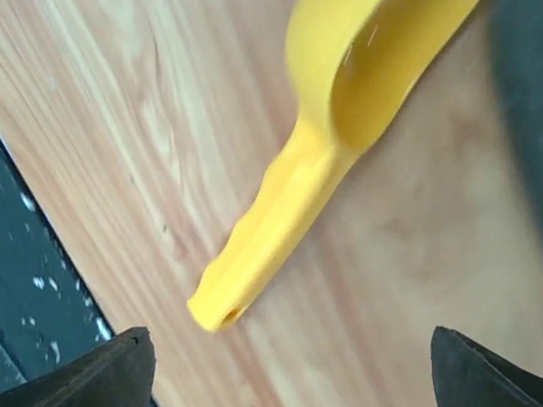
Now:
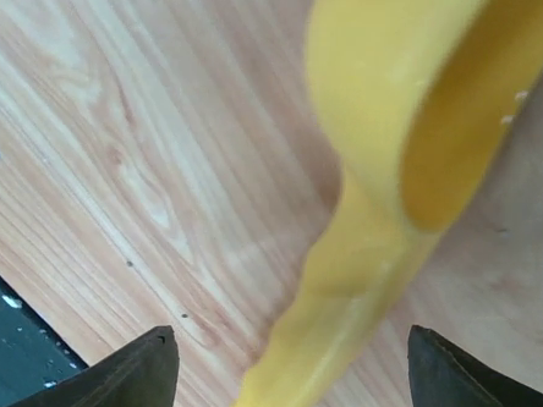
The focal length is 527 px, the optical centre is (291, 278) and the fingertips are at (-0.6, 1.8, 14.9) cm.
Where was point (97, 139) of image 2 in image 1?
[131, 82]
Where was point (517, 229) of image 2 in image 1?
[404, 186]
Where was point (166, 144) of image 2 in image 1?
[179, 93]
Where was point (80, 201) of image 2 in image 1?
[105, 125]
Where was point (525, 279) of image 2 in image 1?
[407, 223]
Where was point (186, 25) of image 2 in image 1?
[210, 15]
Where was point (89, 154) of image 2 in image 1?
[123, 93]
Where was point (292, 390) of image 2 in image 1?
[241, 275]
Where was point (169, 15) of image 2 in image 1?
[200, 7]
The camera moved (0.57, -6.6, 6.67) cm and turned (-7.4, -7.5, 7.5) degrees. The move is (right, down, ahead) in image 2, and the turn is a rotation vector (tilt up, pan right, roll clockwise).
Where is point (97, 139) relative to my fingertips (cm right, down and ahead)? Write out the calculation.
Same point in image 1: (131, 82)
Lens distortion: small
Corrected for the turn = (131, 82) rotated by (7.4, 7.5, -7.5) degrees = (168, 28)
Disparity in y = 28 - 139 = -111 px
Pixels from centre = 28 - 278 = -250 px
Depth = (focal length × move down - pixels from centre × move ahead) / disparity = (527 × (-6.6) - (-250) × 6.67) / (-111) = (-3478.2 - (-1667.5)) / (-111) = -1810.7 / (-111) = 16.3 cm
Right of the camera = (x - centre x) × depth / focal length = (97 - 291) × 16.3 / 527 = -6.0 cm
Down from the camera = (y - centre y) × depth / focal length = (139 - 278) × 16.3 / 527 = -4.3 cm
From the fingertips = (right, down, depth) - fingertips = (-6.0, -4.3, 16.3) - (-0.6, 1.8, 14.9) = (-5.4, -6.1, 1.4) cm
If I closed now, would that point be between the fingertips? no
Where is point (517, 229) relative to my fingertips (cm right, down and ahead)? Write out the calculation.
Same point in image 1: (404, 186)
Lens distortion: small
Corrected for the turn = (404, 186) rotated by (7.4, 7.5, -7.5) degrees = (465, 89)
Disparity in y = 89 - 229 = -140 px
Pixels from centre = 89 - 278 = -189 px
Depth = (focal length × move down - pixels from centre × move ahead) / disparity = (527 × (-6.6) - (-189) × 6.67) / (-140) = (-3478.2 - (-1260.63)) / (-140) = -2217.57 / (-140) = 15.8 cm
Right of the camera = (x - centre x) × depth / focal length = (517 - 291) × 15.8 / 527 = 6.8 cm
Down from the camera = (y - centre y) × depth / focal length = (229 - 278) × 15.8 / 527 = -1.5 cm
From the fingertips = (right, down, depth) - fingertips = (6.8, -1.5, 15.8) - (-0.6, 1.8, 14.9) = (7.4, -3.3, 0.9) cm
If I closed now, would that point be between the fingertips? no
